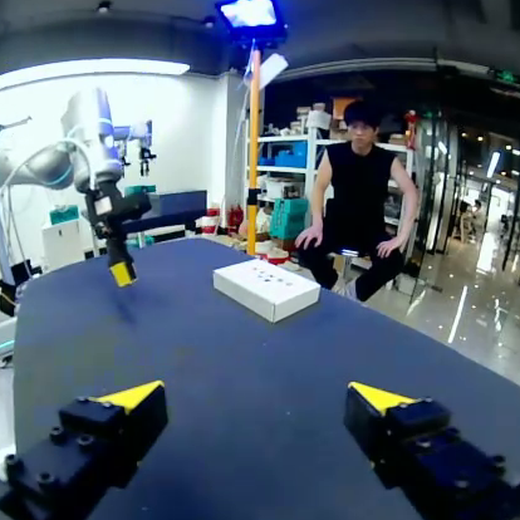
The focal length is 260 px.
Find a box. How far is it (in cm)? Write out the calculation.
Position in the image: (266, 288)
Endpoints: (215, 270), (307, 307)
Size in the image = √((307 - 215)² + (307 - 270)²) = 99 px
True size ≈ 22.4 cm
Distance = focal length × true size / size in the image = 260 × 22.4 / 99 = 58.8 cm
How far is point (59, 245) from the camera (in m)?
2.310
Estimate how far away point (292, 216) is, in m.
2.835
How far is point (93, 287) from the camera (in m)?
0.606
